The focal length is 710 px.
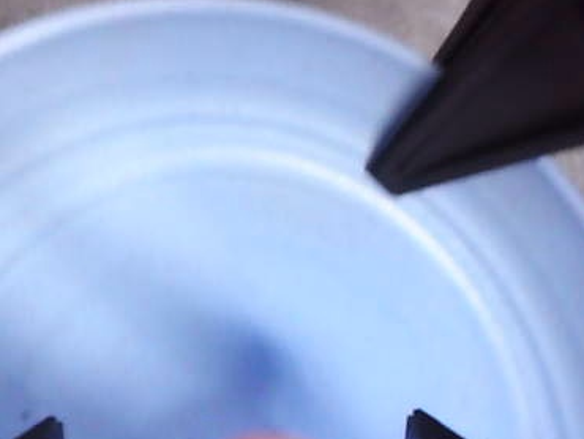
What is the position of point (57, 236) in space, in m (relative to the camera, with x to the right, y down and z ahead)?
(-0.052, 0.004, 0.156)

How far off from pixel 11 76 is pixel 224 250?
0.068 m

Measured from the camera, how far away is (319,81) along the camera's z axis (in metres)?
0.174

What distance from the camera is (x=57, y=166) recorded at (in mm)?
152

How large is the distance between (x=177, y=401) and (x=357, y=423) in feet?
0.154

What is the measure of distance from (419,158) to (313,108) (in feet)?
0.098

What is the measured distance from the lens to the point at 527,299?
194 millimetres

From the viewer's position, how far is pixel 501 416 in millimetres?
192

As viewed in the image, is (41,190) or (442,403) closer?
(41,190)

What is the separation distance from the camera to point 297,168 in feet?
0.608

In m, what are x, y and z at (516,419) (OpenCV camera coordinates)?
(0.059, 0.053, 0.192)

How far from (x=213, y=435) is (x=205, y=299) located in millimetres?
33

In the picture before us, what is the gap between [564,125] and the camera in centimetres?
16.6

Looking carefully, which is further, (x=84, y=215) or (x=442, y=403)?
(x=442, y=403)

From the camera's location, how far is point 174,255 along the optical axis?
0.566ft

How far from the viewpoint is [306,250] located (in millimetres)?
187

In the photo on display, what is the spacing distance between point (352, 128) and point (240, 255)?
0.043m

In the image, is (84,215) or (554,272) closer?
(84,215)

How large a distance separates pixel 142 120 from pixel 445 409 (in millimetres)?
108

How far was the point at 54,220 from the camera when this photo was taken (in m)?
0.155

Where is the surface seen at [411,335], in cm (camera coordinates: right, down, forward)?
(3.2, 3.1, 19.2)
